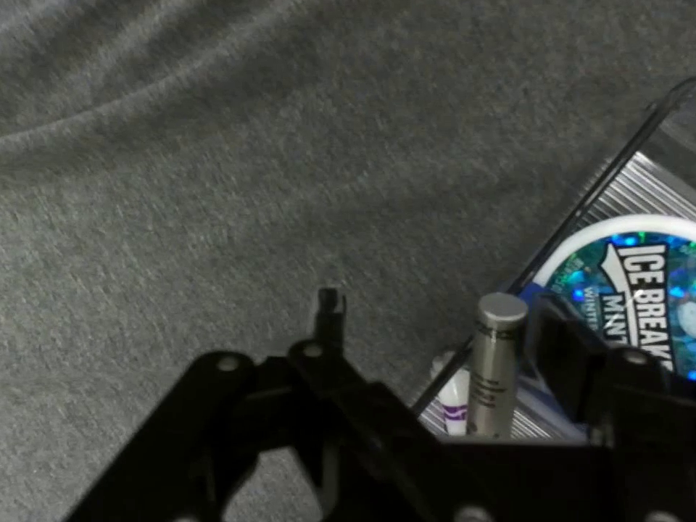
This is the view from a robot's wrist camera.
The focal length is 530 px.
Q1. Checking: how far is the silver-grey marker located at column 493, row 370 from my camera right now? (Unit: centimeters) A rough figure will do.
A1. 16 cm

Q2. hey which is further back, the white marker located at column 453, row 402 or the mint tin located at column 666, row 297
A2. the white marker

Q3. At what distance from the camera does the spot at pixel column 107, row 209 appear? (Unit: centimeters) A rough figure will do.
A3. 24 cm

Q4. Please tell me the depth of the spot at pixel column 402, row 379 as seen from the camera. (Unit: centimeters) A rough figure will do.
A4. 24 cm

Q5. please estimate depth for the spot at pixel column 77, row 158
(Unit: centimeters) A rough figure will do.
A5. 24 cm

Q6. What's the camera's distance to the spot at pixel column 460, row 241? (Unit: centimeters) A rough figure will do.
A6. 23 cm

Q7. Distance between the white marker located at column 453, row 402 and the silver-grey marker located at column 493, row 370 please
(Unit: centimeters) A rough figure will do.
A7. 7 cm

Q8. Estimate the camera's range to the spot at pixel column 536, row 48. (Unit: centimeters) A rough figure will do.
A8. 21 cm

